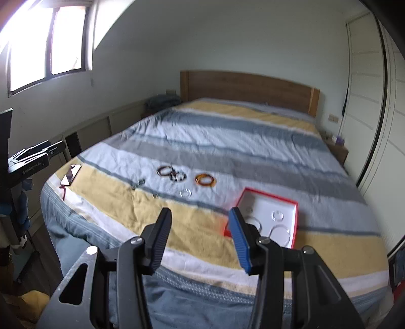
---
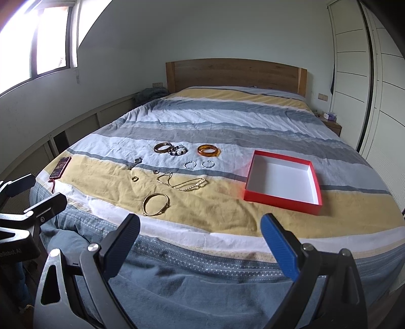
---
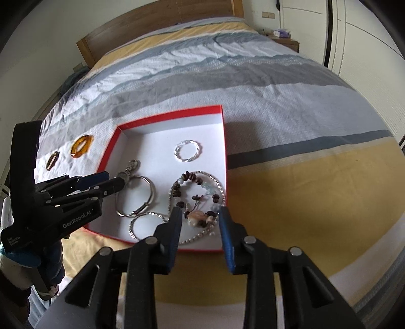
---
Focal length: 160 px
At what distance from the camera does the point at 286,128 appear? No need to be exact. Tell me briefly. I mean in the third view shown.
223mm, roughly.
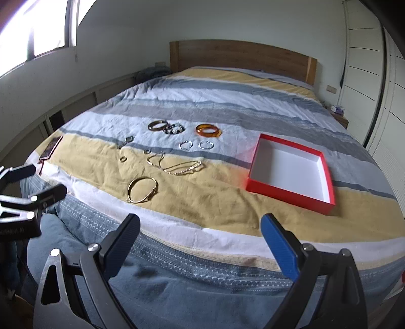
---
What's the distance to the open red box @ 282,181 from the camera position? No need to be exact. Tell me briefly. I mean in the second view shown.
It's about 413mm away.
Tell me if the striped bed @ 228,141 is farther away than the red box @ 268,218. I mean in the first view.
yep
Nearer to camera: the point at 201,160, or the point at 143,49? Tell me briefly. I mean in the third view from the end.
The point at 201,160 is closer.
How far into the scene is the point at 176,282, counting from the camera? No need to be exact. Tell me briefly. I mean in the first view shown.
It's 288mm away.
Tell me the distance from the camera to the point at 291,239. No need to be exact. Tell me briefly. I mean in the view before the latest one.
Somewhere near 142mm.
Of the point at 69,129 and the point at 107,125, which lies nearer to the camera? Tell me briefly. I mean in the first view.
The closer one is the point at 69,129.
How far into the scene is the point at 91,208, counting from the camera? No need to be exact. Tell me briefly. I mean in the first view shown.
Around 451mm.
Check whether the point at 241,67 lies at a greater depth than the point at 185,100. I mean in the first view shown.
nope
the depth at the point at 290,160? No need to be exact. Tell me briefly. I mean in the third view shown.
The camera is 193mm from the point at 290,160.
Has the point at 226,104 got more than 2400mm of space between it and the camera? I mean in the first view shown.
nope
